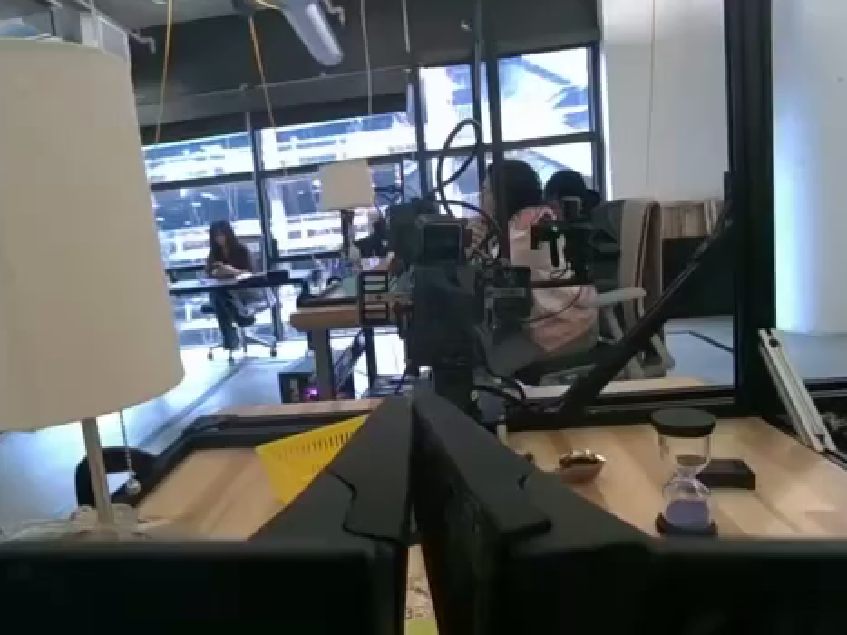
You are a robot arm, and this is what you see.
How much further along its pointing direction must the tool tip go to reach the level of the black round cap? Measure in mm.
about 304 millimetres

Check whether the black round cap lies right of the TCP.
yes

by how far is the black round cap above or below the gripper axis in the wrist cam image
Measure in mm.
181 millimetres down

